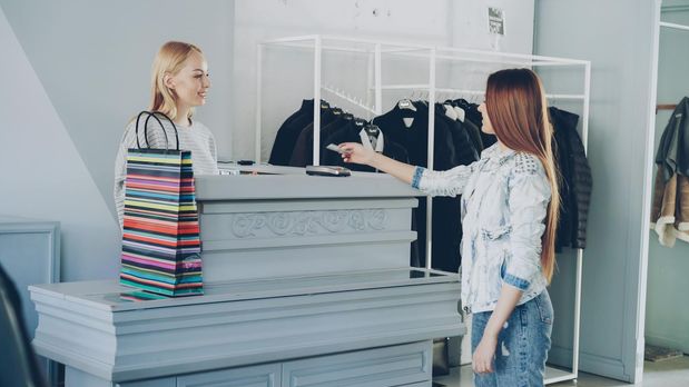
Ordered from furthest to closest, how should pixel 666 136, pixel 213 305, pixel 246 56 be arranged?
pixel 666 136
pixel 246 56
pixel 213 305

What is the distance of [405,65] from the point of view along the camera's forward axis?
5031 millimetres

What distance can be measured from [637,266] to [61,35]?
337cm

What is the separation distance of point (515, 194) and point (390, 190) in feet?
1.14

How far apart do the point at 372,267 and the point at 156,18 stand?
165 centimetres

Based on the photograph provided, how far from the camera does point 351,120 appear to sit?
4.24 metres

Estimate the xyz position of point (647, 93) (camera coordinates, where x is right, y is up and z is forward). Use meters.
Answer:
(1.70, 0.56, 4.92)

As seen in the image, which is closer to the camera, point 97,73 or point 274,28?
point 97,73

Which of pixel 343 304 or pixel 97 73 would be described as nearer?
pixel 343 304

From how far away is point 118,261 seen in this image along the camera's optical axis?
3.37m

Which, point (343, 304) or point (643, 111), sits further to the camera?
point (643, 111)

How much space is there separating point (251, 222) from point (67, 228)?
1374 mm

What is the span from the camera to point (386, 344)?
89.6 inches

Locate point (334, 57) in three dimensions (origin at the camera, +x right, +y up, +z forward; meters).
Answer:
(-0.05, 0.73, 4.72)

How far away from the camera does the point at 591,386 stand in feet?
16.2

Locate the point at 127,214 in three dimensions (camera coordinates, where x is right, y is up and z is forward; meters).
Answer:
(-0.50, -0.05, 2.02)

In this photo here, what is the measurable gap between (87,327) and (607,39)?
4.06 metres

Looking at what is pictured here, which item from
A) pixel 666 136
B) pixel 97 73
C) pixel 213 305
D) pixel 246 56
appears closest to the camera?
pixel 213 305

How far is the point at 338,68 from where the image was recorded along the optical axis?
4.75 meters

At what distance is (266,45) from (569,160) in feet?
5.95

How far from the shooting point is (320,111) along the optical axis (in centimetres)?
407

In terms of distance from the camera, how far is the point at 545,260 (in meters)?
2.41

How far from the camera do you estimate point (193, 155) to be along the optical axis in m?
2.84
